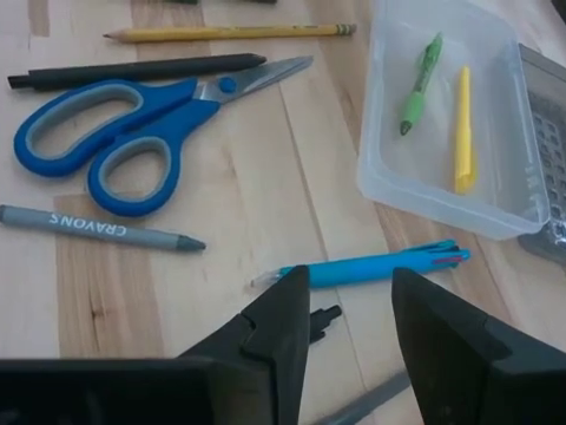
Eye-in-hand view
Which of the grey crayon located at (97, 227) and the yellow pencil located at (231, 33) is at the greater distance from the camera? The yellow pencil.
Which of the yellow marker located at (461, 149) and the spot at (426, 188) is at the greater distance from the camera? The yellow marker located at (461, 149).
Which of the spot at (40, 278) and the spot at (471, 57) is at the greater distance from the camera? The spot at (471, 57).
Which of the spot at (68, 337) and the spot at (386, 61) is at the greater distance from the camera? The spot at (386, 61).
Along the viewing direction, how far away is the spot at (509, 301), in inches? 9.9 inches.
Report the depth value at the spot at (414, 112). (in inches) 11.0 inches.
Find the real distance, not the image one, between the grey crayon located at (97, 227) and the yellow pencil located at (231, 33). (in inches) 6.4 inches.
